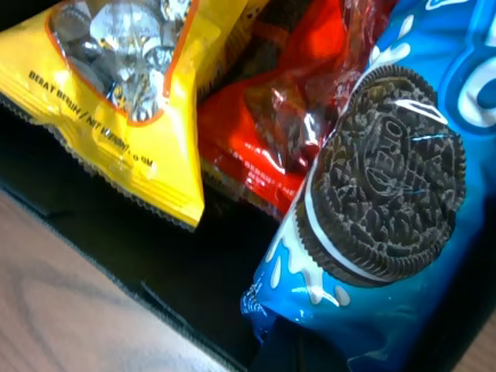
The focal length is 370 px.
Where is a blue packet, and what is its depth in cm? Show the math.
Location: (477, 61)
Edge pixels: (342, 113), (495, 201)
Span in the image = sqrt((495 - 342)**2 + (201 - 113)**2) = 177 px
Actual span ~ 4.0 cm
Distance from the camera = focal length * actual span / span in the image = 370 * 4.0 / 177 = 8.4 cm
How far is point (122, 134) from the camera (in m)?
0.132
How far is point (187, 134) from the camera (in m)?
0.123
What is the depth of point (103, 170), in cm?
13.2
